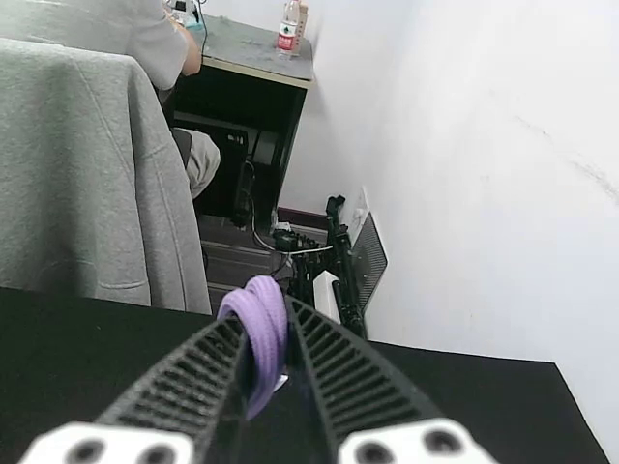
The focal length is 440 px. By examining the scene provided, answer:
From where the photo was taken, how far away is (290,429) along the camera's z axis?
44.9cm

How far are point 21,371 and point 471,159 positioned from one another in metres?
0.87

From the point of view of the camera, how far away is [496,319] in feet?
2.53

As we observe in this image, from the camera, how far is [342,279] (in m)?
1.55

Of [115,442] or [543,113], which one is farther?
[543,113]

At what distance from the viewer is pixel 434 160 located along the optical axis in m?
1.12

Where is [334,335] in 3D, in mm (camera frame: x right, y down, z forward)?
(8, 28, 111)

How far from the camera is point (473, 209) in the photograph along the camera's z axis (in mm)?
902

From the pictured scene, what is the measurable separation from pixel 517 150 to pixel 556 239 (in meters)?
0.20

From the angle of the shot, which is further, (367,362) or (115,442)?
(367,362)

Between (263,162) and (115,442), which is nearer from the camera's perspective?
(115,442)

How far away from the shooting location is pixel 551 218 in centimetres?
67.7

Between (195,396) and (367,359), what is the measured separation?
3.9 cm

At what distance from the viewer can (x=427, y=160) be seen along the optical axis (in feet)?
3.82

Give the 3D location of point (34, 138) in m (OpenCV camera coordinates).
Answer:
(-0.340, -0.113, 0.556)

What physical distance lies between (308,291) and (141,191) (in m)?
1.01

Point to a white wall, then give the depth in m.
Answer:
(484, 145), 0.903 m

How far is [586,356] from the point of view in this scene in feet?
1.88
